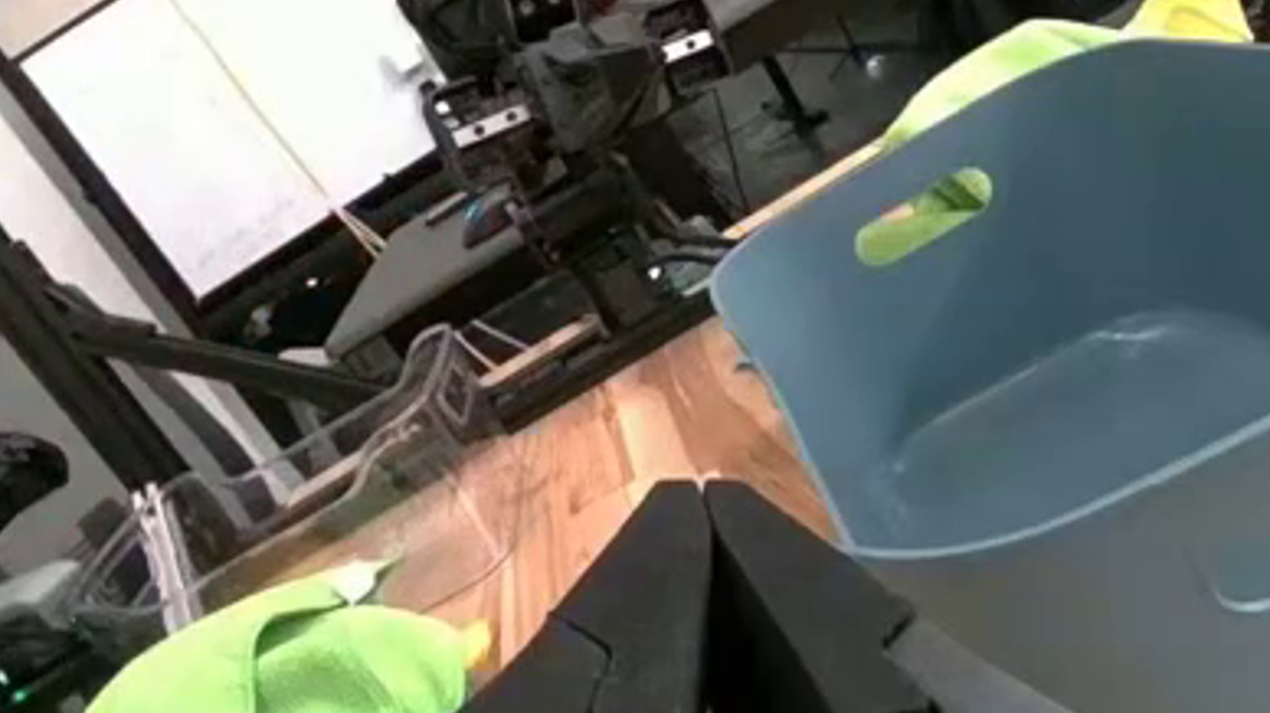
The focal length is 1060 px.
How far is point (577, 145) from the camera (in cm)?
57.7
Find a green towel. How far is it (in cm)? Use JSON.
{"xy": [306, 668], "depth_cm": 43.3}
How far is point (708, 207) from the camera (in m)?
1.11
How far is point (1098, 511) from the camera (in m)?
0.18
